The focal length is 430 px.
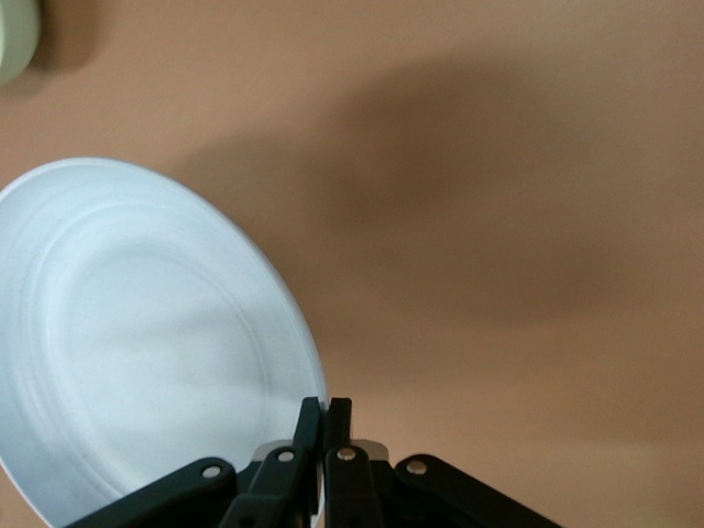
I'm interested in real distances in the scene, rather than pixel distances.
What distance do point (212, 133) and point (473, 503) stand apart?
0.324 m

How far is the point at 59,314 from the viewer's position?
214mm

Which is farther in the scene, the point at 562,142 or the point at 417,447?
the point at 417,447

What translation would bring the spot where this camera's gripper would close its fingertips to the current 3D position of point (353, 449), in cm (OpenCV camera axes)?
(1.0, -0.8, -4.5)

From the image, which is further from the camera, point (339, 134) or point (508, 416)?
point (508, 416)

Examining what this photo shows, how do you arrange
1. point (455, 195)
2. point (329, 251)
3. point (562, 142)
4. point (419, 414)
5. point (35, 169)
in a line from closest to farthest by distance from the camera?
1. point (35, 169)
2. point (562, 142)
3. point (455, 195)
4. point (329, 251)
5. point (419, 414)

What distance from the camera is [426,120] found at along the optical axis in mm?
287

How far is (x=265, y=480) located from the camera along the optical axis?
0.348 feet

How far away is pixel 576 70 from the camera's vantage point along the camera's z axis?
0.838 ft

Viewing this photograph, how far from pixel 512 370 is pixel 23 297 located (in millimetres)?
330

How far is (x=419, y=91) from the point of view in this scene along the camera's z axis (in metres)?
0.281

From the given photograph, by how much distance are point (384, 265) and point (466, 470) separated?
212mm

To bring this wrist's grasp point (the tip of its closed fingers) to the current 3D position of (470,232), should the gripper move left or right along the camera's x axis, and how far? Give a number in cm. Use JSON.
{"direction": "right", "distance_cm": 9.5}

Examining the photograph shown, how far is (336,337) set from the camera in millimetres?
378

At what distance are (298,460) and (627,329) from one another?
0.286 meters

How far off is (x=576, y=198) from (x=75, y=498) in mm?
338

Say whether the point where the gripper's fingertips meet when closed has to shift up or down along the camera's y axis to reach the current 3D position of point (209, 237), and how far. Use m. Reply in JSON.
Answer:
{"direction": "up", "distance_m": 0.072}

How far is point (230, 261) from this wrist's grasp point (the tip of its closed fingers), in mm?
75

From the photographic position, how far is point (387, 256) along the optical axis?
33.5 cm

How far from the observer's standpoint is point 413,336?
1.174 feet

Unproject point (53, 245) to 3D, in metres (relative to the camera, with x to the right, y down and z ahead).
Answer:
(-0.140, -0.009, 0.196)

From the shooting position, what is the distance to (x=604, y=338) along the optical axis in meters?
0.313

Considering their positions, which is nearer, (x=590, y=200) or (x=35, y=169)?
(x=35, y=169)

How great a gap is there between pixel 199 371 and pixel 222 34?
0.239 m

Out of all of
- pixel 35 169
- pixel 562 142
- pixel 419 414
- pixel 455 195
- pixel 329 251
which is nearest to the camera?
pixel 35 169

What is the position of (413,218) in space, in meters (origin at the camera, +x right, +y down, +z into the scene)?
(0.043, -0.035, 0.317)

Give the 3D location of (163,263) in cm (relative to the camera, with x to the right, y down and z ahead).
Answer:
(-8.7, -0.1, 19.2)
